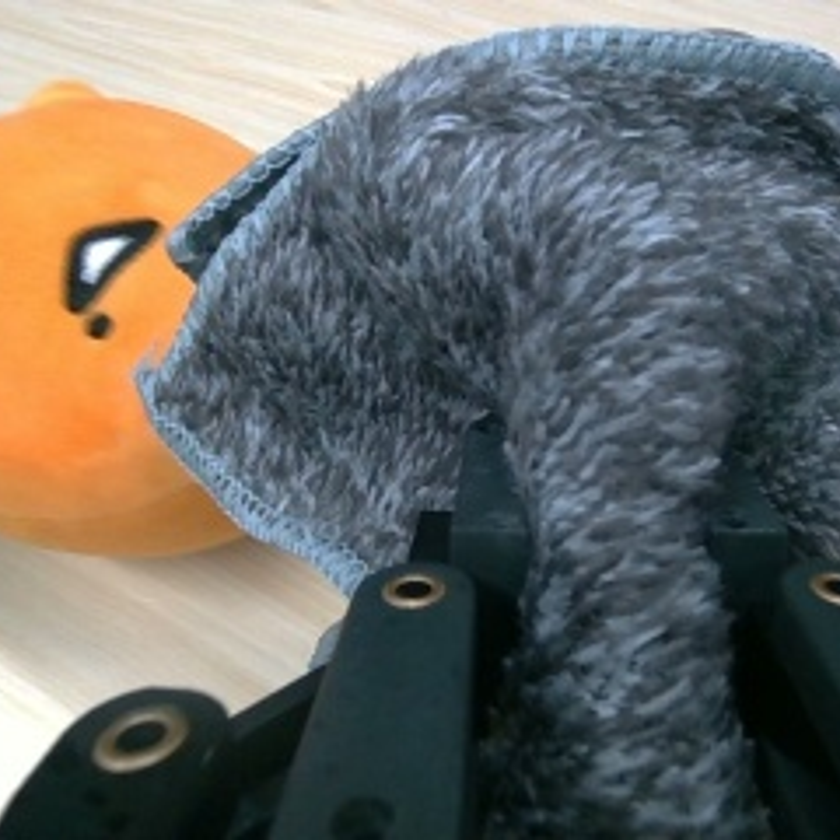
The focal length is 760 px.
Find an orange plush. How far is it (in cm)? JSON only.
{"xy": [12, 292], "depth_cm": 17.3}
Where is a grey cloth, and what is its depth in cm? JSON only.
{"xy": [649, 239], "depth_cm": 7.8}
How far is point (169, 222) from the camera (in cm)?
17.7
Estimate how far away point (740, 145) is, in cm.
8.5
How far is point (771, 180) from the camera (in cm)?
8.4
